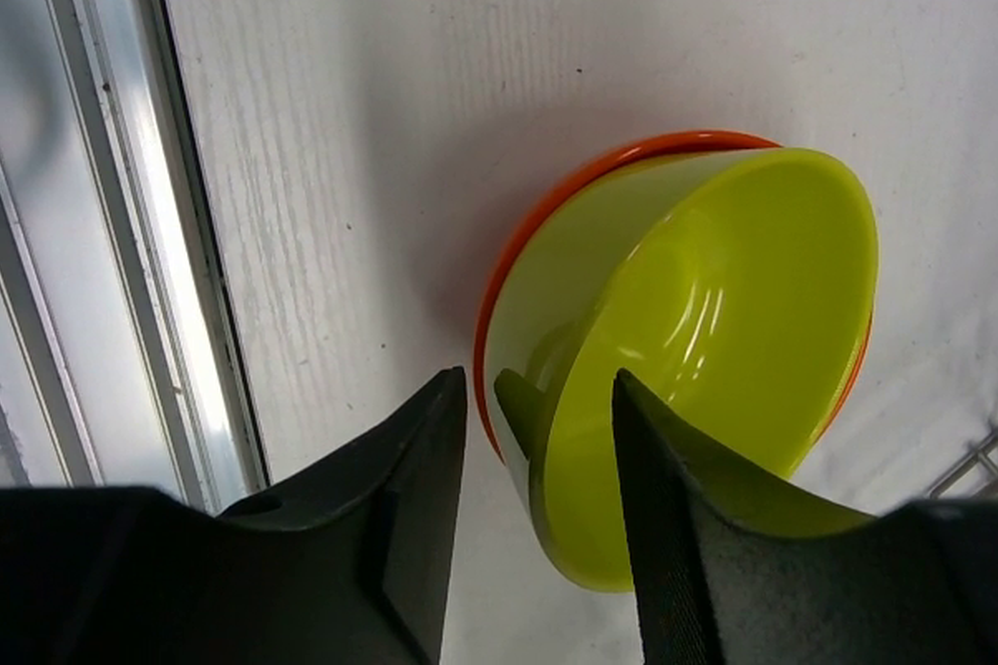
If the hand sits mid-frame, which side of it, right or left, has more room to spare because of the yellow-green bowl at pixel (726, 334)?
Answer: left
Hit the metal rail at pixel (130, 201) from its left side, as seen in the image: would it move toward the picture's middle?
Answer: yes
